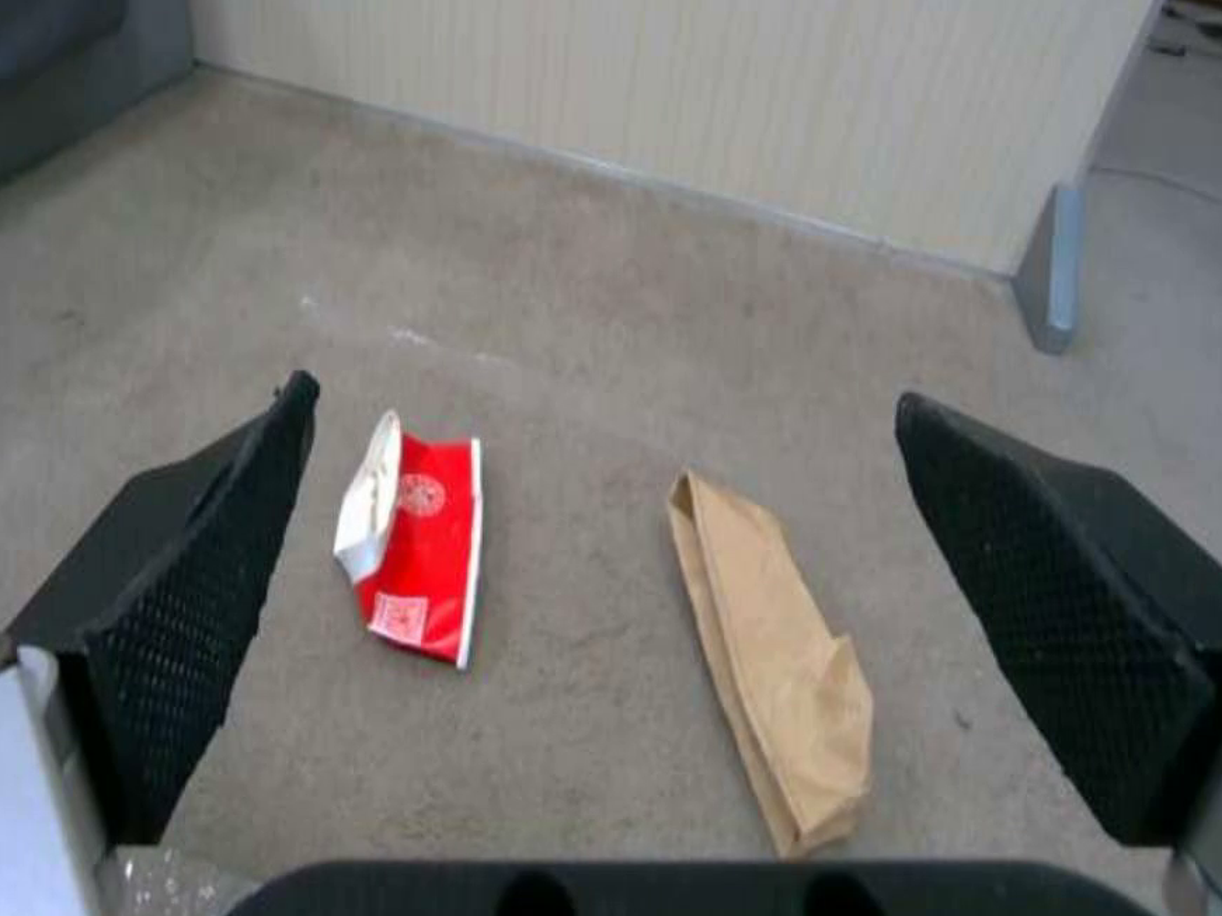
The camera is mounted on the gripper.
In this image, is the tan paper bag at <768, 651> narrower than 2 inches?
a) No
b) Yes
a
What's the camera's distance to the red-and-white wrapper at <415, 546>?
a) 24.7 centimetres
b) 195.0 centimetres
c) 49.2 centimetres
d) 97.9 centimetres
c
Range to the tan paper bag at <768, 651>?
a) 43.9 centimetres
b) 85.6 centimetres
a
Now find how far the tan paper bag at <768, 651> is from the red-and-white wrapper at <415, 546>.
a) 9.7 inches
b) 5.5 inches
a
